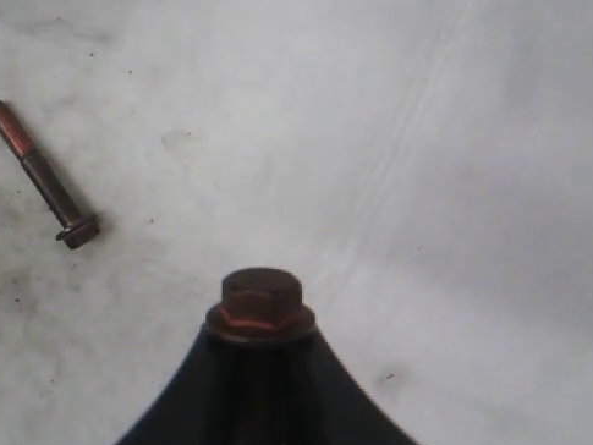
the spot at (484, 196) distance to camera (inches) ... 10.8
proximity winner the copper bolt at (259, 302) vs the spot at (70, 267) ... copper bolt at (259, 302)
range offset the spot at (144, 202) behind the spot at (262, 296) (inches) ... 6.8
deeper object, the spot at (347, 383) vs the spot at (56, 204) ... spot at (56, 204)
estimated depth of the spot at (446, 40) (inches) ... 10.3
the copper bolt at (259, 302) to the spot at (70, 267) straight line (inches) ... 8.1
